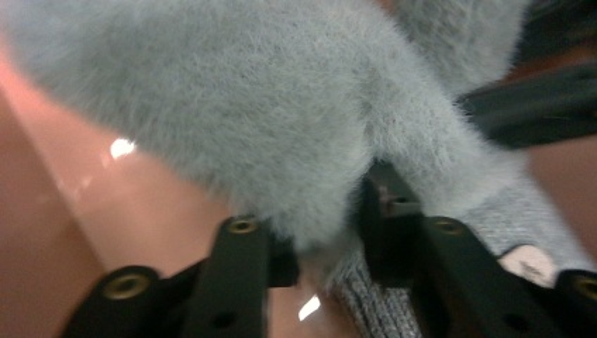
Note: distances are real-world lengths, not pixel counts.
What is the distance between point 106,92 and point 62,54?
0.044ft

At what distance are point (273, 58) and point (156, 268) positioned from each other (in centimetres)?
11.0

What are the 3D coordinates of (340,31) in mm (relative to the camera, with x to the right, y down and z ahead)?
(12, -40, 88)

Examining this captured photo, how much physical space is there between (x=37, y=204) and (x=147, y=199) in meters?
0.04

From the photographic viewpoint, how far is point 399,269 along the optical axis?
8.1 centimetres

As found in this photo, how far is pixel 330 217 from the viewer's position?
87 mm

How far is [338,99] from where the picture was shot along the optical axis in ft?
0.29

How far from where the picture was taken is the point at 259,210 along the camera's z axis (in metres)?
0.09

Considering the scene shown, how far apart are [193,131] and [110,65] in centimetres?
2.7

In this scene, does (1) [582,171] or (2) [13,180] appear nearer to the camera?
(2) [13,180]

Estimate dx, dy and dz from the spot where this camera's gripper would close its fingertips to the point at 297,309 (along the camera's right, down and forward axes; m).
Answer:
(-0.010, 0.053, 0.019)

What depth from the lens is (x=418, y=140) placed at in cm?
9.6

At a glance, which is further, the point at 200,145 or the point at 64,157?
the point at 64,157

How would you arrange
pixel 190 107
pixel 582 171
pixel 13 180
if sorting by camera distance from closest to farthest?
pixel 190 107 → pixel 13 180 → pixel 582 171

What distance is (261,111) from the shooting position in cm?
8.2

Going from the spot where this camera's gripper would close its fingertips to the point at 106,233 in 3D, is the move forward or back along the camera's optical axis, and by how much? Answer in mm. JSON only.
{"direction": "forward", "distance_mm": 22}

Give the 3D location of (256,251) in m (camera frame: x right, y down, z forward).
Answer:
(-0.009, 0.018, 0.066)

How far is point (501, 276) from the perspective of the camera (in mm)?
56

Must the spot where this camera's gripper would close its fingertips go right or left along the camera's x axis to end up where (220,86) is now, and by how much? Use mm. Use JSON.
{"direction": "left", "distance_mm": 30}

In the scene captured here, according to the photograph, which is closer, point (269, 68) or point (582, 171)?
point (269, 68)

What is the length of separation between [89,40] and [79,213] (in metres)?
0.09

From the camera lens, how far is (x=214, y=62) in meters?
0.08

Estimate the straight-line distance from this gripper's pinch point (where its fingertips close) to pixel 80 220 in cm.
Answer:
10.9

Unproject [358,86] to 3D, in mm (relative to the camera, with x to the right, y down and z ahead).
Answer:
(18, -24, 90)

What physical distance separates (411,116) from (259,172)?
0.05m

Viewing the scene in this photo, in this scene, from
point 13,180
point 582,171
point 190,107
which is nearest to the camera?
point 190,107

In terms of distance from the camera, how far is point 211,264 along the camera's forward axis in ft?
0.21
